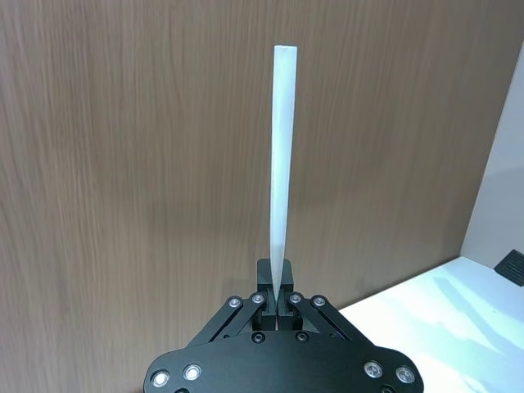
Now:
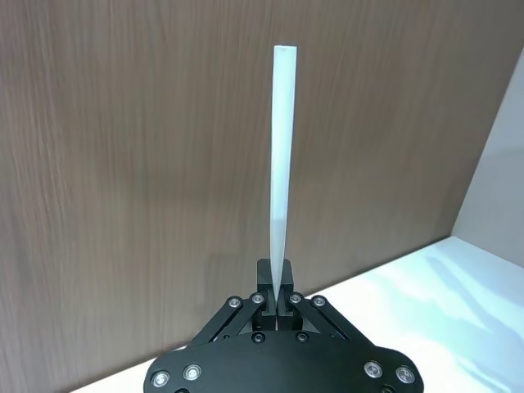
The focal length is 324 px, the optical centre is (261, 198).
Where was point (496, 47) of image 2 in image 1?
[486, 77]
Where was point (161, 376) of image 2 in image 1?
on the gripper
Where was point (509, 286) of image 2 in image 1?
[520, 306]
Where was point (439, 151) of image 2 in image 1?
[439, 175]
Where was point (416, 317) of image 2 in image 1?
[424, 337]
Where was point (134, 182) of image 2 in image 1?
[155, 220]
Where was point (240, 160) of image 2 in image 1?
[247, 196]
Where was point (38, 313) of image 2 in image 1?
[74, 337]
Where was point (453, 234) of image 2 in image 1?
[462, 254]
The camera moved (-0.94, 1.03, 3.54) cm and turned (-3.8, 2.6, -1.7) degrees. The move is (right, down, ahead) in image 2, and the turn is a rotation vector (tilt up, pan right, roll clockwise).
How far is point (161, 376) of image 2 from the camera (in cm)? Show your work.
In image 1: it moves with the camera, so can't triangulate
Depth ~ 10.5 cm
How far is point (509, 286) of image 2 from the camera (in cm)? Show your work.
In image 1: (520, 306)
Lens distortion: small
Corrected for the turn = (520, 306) rotated by (3.8, -2.6, 1.7) degrees = (489, 286)
Disparity in x = 489 - 509 = -20 px
Pixels from centre = 489 - 261 = 228 px
Depth = (focal length * move right - pixels from centre * move ahead) / disparity = (324 * (-0.94) - 228 * 3.54) / (-20) = (-304.56 - 807.12) / (-20) = -1111.68 / (-20) = 55.6 cm
